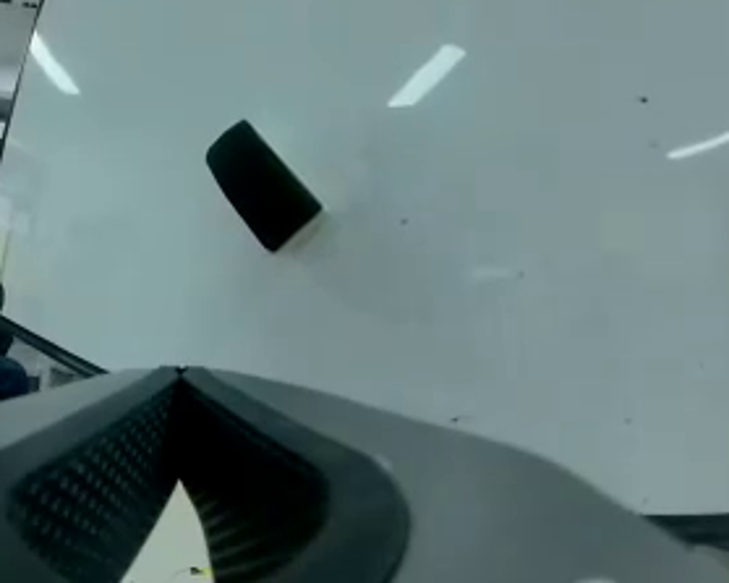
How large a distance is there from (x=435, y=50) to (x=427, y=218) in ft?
0.42

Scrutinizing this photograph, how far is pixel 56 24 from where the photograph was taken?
0.45 m

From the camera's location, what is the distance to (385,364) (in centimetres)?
29.5

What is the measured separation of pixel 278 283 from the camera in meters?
0.32

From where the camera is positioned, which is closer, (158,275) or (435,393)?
(435,393)

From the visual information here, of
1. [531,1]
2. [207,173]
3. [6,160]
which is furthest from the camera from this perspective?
[6,160]

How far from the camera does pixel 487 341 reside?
0.28 meters

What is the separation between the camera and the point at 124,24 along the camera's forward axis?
1.269 feet

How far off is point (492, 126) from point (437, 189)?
0.190 feet

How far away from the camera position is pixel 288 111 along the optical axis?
0.32 meters

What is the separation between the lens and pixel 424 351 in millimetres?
288

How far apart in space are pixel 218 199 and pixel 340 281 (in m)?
0.14

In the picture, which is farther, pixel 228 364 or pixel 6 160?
pixel 6 160

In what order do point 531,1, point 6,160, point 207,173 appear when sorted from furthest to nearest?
point 6,160
point 207,173
point 531,1

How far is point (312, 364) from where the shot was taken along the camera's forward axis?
30.9 centimetres

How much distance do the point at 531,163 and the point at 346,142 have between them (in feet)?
0.44

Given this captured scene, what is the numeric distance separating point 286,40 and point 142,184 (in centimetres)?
21.7

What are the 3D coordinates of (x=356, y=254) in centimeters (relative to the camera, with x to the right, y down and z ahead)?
(-0.5, -2.6, 30.1)

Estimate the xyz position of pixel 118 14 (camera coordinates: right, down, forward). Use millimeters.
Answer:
(-326, -393, 393)

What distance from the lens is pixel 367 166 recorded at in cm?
29.9

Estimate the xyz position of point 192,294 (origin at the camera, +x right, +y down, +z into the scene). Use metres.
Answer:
(-0.151, 0.008, 0.341)

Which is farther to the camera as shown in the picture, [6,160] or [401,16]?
[6,160]

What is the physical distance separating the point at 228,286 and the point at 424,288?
6.24 inches
